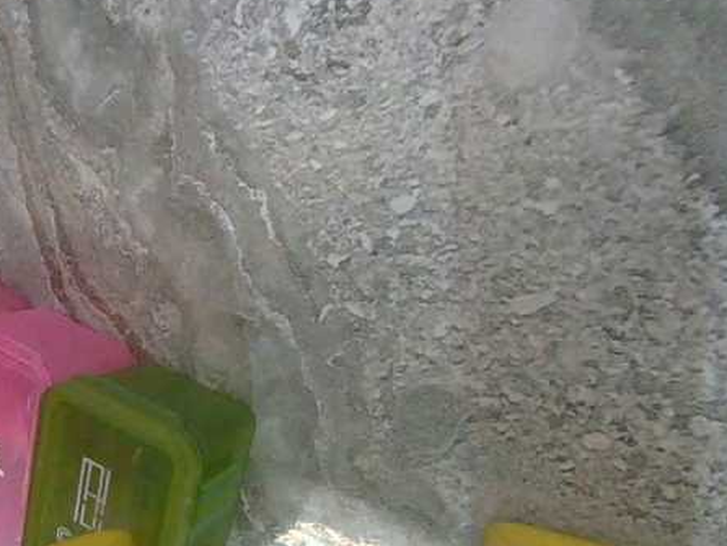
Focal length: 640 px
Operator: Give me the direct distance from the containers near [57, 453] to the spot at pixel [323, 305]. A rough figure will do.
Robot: Approximately 48 mm.
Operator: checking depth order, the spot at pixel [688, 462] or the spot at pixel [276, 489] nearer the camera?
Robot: The spot at pixel [688, 462].
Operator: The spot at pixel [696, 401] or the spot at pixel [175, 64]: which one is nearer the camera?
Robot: The spot at pixel [696, 401].
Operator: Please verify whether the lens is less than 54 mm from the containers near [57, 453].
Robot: No.
